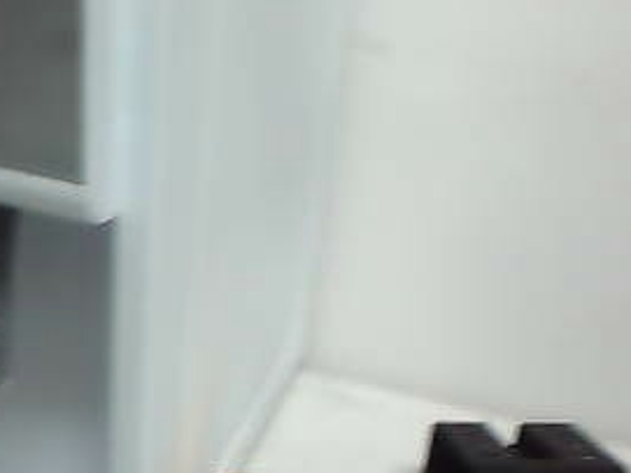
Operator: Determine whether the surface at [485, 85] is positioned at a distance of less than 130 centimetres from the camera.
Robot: Yes.
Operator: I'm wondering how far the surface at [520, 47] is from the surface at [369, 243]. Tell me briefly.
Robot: ~13.5 centimetres
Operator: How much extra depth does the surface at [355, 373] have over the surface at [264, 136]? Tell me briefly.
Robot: Close to 21.0 centimetres.
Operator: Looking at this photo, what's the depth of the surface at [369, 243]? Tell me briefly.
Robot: 58.4 centimetres from the camera.
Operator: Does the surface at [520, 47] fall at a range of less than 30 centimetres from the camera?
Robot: No.
